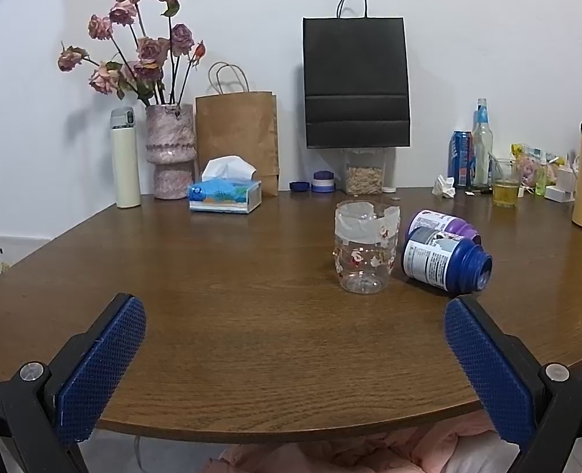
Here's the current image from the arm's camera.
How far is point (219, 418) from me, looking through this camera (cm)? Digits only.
21.4
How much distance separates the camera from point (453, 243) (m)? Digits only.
0.349
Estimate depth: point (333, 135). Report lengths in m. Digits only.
0.797
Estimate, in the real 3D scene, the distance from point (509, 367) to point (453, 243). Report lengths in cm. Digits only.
30.3
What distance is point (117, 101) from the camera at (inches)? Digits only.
33.7
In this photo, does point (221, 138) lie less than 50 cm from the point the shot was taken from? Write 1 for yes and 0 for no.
0
